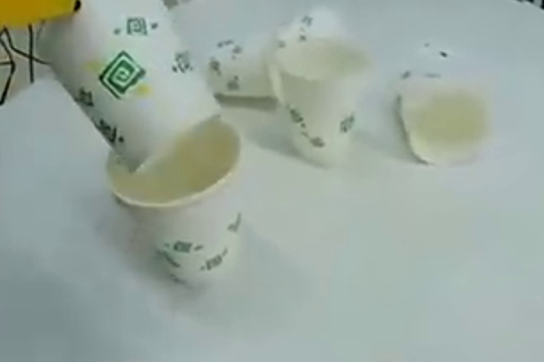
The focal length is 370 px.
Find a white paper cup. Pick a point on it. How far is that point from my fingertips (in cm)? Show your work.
Where the fingertips would meet: at (299, 340), depth ≈ 12.8 cm
White paper cup: at (323, 72), depth ≈ 27.2 cm
Forward = object depth - fingertip depth = 27.2 - 12.8 = 14.4 cm
Right of the fingertips ≈ 3.0 cm
Down from the fingertips ≈ -14.3 cm
Total distance = √(forward² + right² + down²) = √(14.4² + 3.0² + (-14.3)²) = 20.5 cm
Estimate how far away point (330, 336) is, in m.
0.203
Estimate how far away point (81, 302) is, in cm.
22.3
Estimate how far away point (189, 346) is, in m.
0.201
